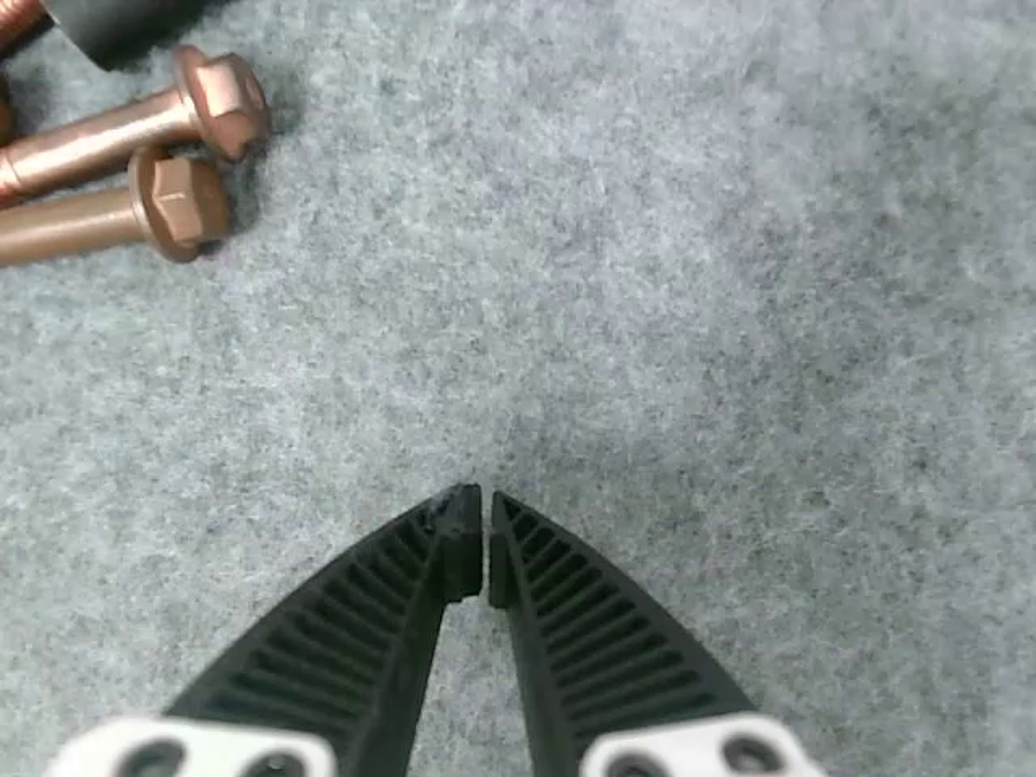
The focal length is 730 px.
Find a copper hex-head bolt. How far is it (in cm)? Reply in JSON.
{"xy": [214, 106], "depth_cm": 12.7}
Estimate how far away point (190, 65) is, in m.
0.127
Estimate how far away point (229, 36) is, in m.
0.144
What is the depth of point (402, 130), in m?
0.142
